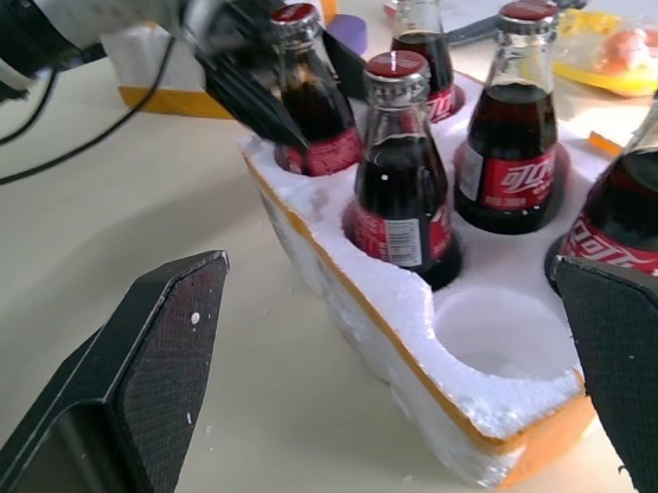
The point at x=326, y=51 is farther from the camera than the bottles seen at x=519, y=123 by 6 centimetres.
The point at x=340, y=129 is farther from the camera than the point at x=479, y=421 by 10 centimetres.
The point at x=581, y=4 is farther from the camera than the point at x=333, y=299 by 36 centimetres.
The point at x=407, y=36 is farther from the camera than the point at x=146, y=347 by 23 centimetres.
